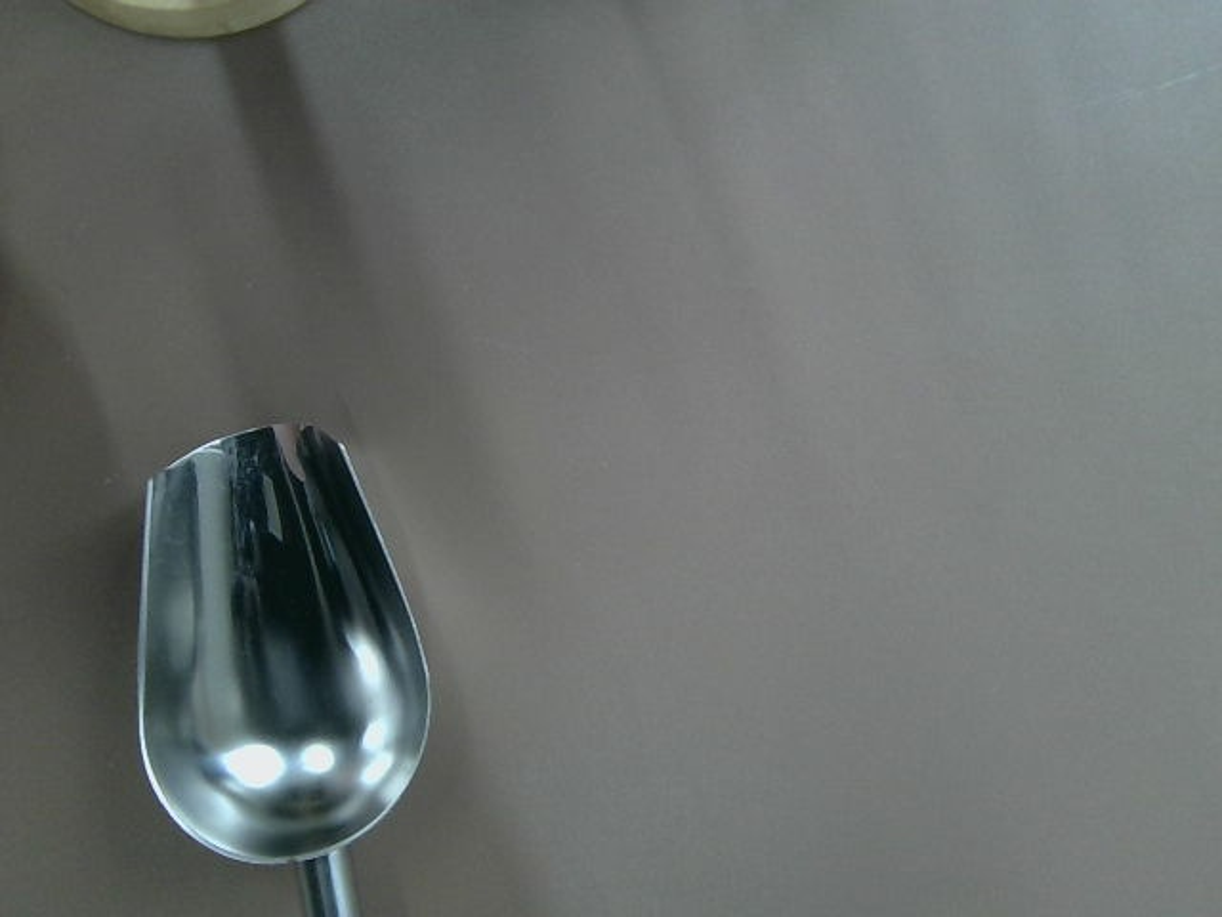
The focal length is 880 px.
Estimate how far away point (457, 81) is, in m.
0.333
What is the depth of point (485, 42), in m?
0.334
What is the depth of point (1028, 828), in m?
0.358
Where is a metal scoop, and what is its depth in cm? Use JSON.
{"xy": [281, 660], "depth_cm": 31.0}
